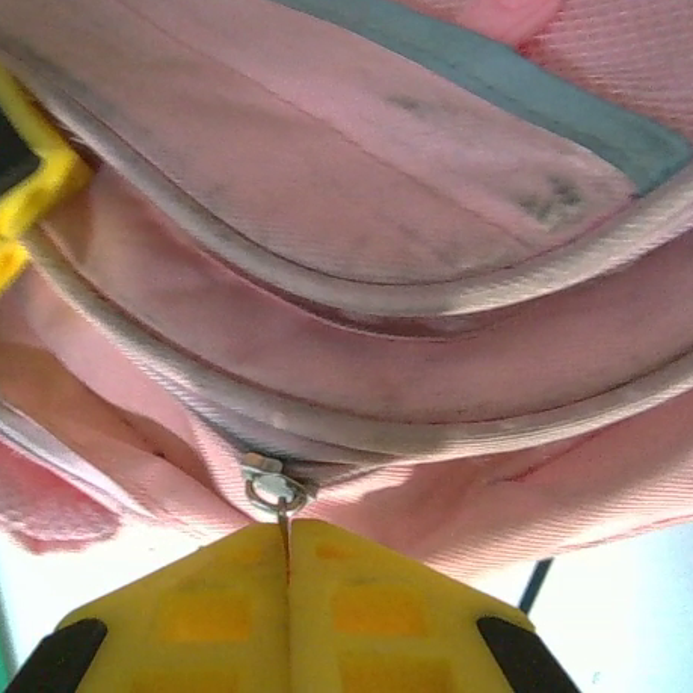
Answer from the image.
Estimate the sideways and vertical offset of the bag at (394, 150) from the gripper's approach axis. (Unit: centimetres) right 2.3 centimetres, up 5.2 centimetres
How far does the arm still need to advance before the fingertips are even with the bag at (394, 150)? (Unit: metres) 0.058 metres
